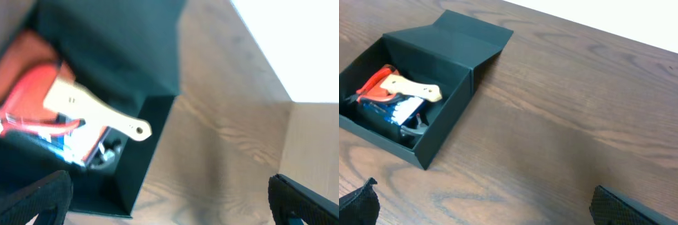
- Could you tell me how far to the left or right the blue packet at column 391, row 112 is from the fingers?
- 16.6 centimeters left.
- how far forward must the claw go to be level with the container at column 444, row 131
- 28.0 centimeters.
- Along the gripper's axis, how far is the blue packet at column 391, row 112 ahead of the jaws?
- 30.1 centimeters.
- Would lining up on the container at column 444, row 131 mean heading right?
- No.
